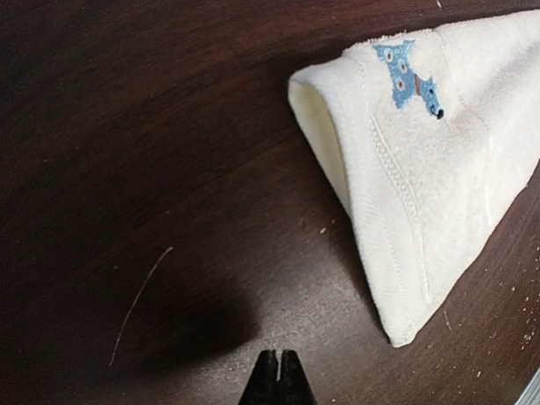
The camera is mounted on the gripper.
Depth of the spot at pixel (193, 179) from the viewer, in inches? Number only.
3.9

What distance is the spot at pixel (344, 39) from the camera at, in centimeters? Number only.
11.6

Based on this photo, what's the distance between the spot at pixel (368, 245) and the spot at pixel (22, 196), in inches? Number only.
5.2

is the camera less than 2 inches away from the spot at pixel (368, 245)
No.

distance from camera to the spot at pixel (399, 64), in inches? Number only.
4.6

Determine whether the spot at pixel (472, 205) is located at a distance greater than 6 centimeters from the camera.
Yes.

